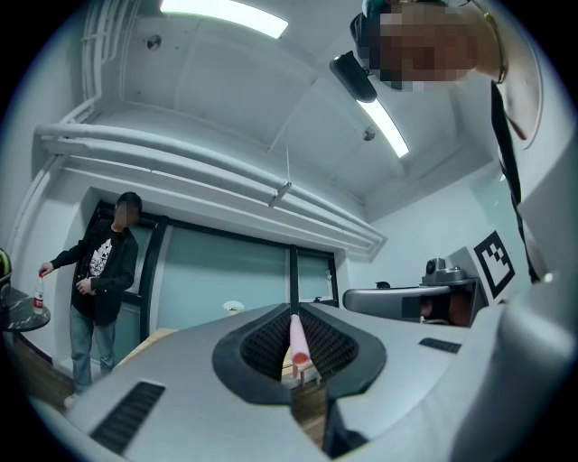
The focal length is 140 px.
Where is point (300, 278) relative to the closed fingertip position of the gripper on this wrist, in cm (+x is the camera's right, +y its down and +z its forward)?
(13.7, 62.8, 180.9)

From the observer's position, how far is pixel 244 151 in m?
1.655

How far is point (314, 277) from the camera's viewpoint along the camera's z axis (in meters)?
2.078

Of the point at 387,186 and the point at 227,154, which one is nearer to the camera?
the point at 227,154

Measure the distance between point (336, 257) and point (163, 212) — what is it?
2557 mm

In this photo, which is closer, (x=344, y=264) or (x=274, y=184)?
(x=274, y=184)

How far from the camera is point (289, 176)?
1977 mm

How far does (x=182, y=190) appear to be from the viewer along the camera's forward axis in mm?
1104

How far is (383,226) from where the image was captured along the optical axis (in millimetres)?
2638

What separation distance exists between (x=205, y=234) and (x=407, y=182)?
379.5 centimetres

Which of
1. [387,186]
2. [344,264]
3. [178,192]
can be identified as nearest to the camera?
[178,192]

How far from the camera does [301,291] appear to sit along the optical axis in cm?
184.5

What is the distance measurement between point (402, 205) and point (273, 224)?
8.863ft

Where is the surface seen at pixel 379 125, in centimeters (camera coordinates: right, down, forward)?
(108.2, -128.8, 121.5)

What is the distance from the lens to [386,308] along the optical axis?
9.9cm

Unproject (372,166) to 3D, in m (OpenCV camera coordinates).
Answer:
(1.671, -1.335, 2.361)

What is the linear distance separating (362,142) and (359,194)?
1.435 metres

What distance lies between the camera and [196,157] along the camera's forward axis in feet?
2.676

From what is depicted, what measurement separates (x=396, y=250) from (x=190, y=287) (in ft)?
10.893

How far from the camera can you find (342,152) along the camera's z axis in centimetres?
213.8

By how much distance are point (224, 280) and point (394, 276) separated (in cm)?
286.2

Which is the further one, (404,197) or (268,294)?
(404,197)

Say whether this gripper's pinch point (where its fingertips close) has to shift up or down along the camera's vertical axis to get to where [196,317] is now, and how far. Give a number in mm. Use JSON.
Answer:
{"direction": "down", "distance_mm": 799}

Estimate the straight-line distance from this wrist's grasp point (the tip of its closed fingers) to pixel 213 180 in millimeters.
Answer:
1262

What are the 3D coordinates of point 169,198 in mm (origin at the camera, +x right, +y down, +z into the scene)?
(-1158, -325, 1026)

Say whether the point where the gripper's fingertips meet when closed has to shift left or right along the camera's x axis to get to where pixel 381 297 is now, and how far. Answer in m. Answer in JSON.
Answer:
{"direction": "right", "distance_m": 0.076}

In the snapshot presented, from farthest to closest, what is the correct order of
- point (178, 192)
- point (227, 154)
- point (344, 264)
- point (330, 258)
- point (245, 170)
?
point (330, 258)
point (344, 264)
point (227, 154)
point (178, 192)
point (245, 170)
